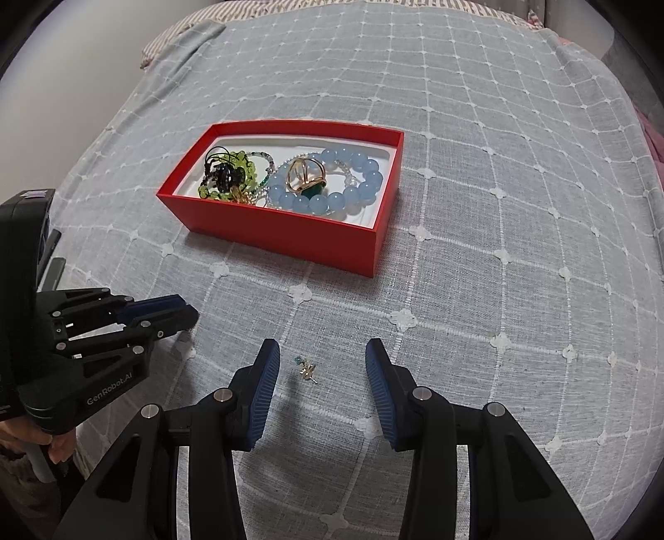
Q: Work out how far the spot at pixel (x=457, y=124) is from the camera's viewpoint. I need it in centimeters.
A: That's 24.3 centimeters.
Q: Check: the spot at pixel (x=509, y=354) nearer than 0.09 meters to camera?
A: No.
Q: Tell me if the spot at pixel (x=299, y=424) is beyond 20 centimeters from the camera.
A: No.
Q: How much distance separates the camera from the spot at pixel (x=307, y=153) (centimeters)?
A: The camera is 18.1 centimeters from the spot at pixel (x=307, y=153).
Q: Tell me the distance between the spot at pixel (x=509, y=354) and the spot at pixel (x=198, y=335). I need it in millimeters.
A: Roughly 224 millimeters in a straight line.
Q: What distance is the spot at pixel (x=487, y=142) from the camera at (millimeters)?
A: Approximately 223 millimeters.
